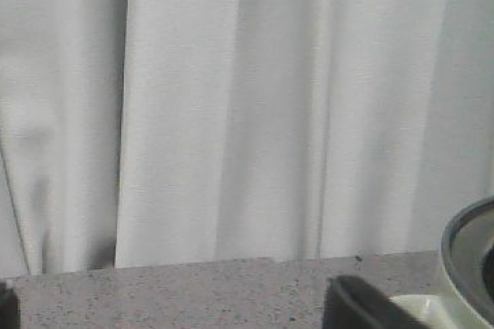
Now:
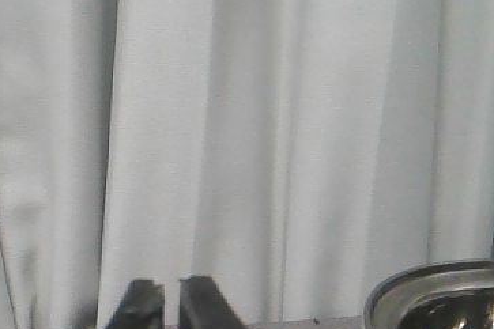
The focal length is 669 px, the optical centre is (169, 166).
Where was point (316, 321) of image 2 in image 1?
[358, 258]
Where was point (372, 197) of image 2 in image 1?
[426, 119]
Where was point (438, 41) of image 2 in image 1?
out of view
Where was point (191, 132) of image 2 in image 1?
[219, 44]
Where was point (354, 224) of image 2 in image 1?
[405, 151]
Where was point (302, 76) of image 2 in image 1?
out of view
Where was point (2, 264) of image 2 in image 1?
[8, 196]
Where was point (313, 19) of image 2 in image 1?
out of view
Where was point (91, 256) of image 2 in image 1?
[108, 187]
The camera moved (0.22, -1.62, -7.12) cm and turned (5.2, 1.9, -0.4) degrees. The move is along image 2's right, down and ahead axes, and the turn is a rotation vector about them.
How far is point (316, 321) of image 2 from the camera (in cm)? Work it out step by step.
Match in image 1: (358, 258)
Lens distortion: small
With the camera's turn undone = (358, 258) rotated by (-5.2, -1.9, 0.4) degrees = (336, 321)
Disparity in x = 336 - 316 = 20 px
Pixels from centre = 336 - 169 = 167 px
Depth = (focal length * move right - pixels from centre * move ahead) / disparity = (669 * 0.22 - 167 * (-7.12)) / 20 = (147.18 - (-1189.04)) / 20 = 1336.22 / 20 = 66.8 cm
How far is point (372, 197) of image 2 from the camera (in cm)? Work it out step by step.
Match in image 1: (426, 119)
Lens distortion: small
With the camera's turn undone = (426, 119) rotated by (-5.2, -1.9, 0.4) degrees = (400, 182)
Disparity in x = 400 - 372 = 28 px
Pixels from centre = 400 - 169 = 231 px
Depth = (focal length * move right - pixels from centre * move ahead) / disparity = (669 * 0.22 - 231 * (-7.12)) / 28 = (147.18 - (-1644.72)) / 28 = 1791.9 / 28 = 64.0 cm
